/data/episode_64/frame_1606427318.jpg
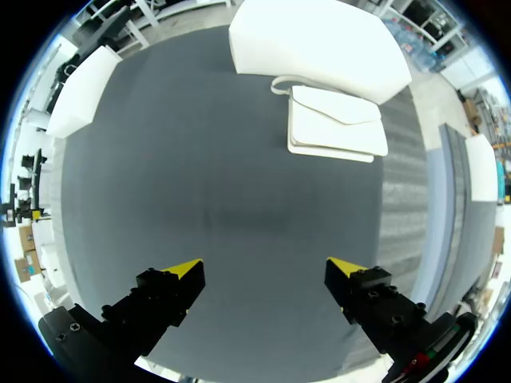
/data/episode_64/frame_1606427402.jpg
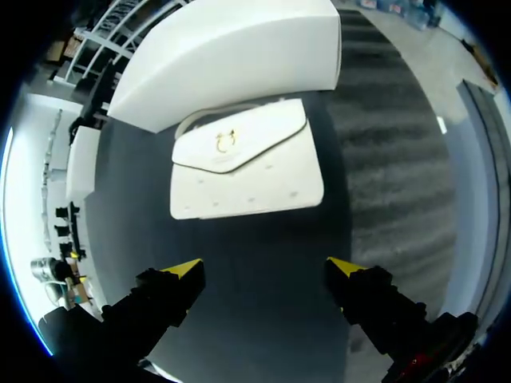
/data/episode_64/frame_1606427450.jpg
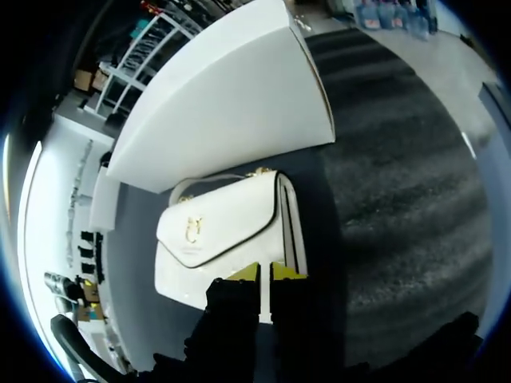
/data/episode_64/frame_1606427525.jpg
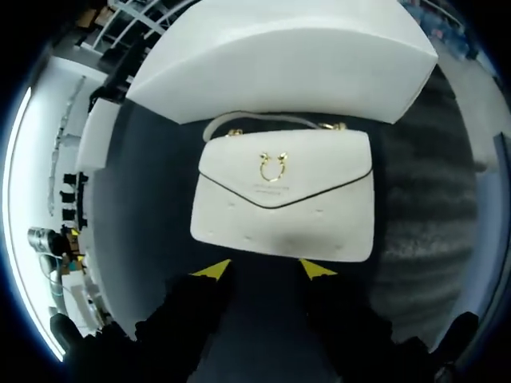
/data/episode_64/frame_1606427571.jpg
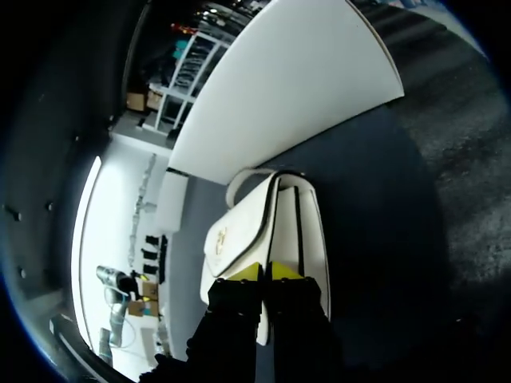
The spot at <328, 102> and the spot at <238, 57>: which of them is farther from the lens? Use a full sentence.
Of the spot at <328, 102> and the spot at <238, 57>, the one with the larger depth is the spot at <328, 102>.

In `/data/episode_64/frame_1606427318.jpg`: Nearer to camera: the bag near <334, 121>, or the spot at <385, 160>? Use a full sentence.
Comparing how far the bag near <334, 121> and the spot at <385, 160> are from the camera, the nearer is the bag near <334, 121>.

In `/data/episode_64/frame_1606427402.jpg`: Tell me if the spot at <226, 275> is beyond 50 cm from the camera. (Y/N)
N

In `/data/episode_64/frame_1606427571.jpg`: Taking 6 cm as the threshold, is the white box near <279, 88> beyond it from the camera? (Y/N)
Y

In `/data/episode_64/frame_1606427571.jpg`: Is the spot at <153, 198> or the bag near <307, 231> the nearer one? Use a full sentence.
Of the spot at <153, 198> and the bag near <307, 231>, nearest the camera position is the bag near <307, 231>.

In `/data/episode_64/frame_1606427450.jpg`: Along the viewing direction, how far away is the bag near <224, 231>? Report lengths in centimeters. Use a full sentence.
Relative to the camera, the bag near <224, 231> sits at a depth of 14.3 cm.

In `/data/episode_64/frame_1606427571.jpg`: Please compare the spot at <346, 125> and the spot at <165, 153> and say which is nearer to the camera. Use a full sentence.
Of the spot at <165, 153> and the spot at <346, 125>, the one nearer the lens is the spot at <346, 125>.

